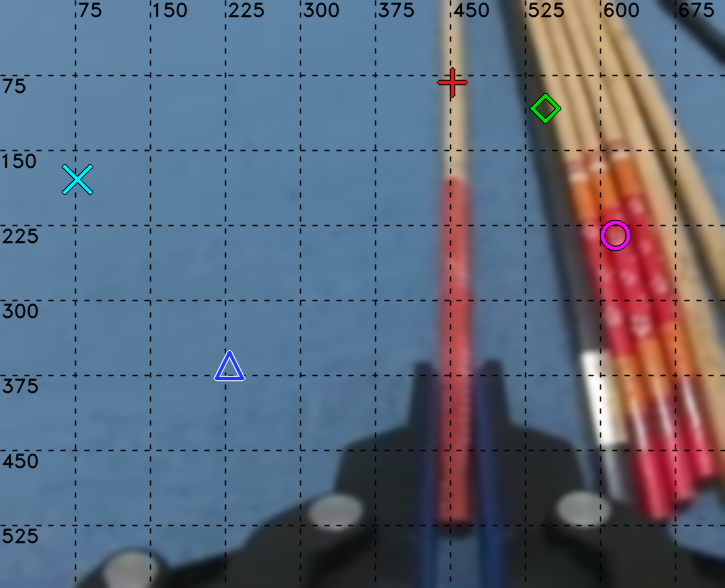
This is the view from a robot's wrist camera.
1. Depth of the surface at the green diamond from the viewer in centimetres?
I'd say 16.8 centimetres.
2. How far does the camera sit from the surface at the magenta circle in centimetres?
Somewhere near 14.2 centimetres.
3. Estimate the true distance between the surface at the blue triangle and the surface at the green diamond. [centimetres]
Approximately 10.5 centimetres.
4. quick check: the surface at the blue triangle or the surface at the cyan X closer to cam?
It looks like the surface at the blue triangle is nearer.
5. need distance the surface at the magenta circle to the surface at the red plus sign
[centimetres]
They're about 6.4 centimetres apart.
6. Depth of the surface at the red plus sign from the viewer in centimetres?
Depth: 17.3 centimetres.
